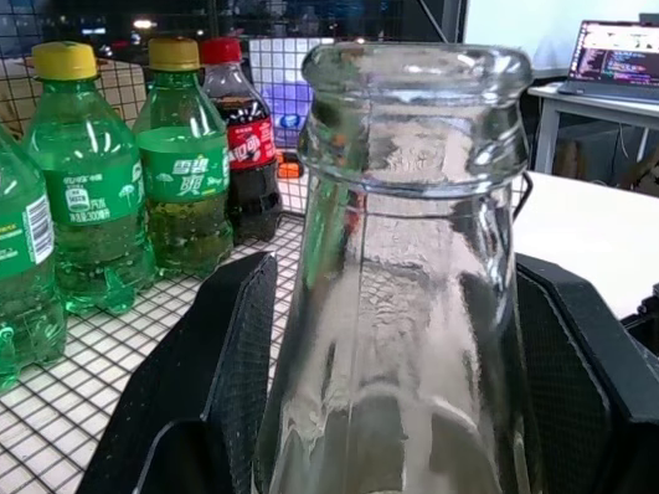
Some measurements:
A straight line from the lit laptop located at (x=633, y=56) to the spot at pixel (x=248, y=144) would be 139.7 cm long.
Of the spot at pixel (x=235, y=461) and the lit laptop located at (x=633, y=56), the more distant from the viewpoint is the lit laptop located at (x=633, y=56).
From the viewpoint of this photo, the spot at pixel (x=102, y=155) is 27.8 cm away.
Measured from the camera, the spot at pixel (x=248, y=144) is 37.4 cm away.
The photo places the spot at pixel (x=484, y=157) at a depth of 7.3 cm.
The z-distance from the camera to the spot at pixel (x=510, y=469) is 7.3 cm.
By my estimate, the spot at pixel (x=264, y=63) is 66.5 cm from the camera.
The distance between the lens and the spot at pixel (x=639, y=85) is 133.0 cm.
